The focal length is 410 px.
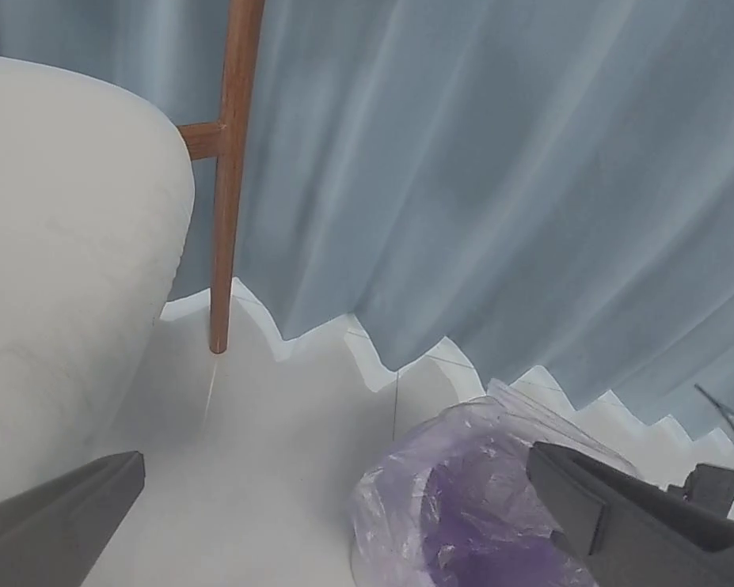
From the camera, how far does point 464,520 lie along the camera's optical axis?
35.4cm

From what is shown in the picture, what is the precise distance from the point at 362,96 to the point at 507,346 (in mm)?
446

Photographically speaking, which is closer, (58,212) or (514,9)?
(58,212)

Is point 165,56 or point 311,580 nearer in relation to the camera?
point 165,56

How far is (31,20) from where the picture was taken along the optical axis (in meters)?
0.276

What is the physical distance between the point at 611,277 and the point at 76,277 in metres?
0.546

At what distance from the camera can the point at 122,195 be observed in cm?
17.1

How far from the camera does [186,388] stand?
0.570 meters

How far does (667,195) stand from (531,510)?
1.208 feet

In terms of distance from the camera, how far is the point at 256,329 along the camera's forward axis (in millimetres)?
684

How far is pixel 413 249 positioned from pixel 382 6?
30.2 cm

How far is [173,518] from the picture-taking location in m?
0.452

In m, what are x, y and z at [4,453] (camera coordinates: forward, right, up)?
(0.091, -0.106, -0.051)

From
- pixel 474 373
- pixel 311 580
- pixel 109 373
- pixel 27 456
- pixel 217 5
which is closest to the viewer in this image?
pixel 27 456

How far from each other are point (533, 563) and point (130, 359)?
15.65 inches

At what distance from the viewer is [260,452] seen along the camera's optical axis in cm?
55.4

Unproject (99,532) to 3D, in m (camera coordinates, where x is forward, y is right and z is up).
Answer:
(0.070, -0.055, -0.052)

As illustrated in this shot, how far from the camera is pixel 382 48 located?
0.314m

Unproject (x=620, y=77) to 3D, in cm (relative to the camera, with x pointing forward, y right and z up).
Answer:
(38.8, 29.2, 23.6)

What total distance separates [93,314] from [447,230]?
0.406 meters

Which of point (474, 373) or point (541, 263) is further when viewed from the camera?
point (474, 373)

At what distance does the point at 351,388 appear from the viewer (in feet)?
2.229

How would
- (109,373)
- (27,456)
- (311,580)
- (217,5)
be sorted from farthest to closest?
(311,580) → (217,5) → (109,373) → (27,456)
